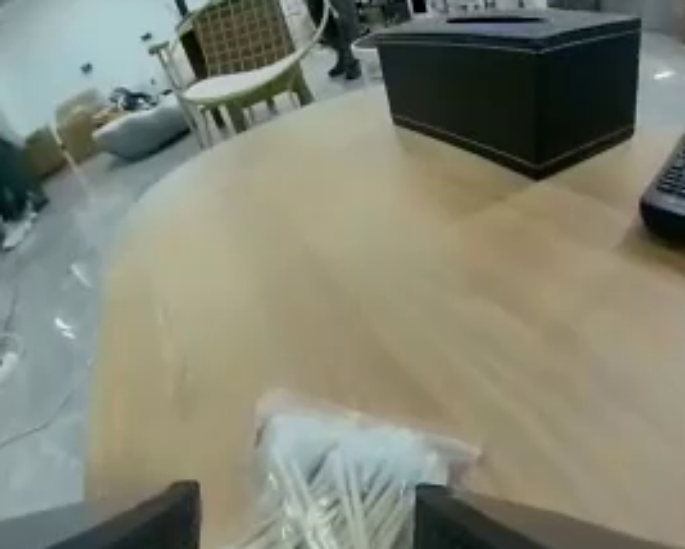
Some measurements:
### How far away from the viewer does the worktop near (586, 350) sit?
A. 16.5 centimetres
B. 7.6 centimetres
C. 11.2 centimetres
A. 16.5 centimetres

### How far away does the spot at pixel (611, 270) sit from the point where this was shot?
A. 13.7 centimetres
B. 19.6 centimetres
B. 19.6 centimetres

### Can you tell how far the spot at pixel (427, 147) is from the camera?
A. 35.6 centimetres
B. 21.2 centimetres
A. 35.6 centimetres

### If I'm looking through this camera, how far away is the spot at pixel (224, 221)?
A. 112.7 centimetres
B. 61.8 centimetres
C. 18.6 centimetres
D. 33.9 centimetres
D. 33.9 centimetres

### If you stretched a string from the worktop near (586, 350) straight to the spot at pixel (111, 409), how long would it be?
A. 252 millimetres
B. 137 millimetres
A. 252 millimetres

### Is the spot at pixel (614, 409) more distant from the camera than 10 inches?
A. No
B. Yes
A. No

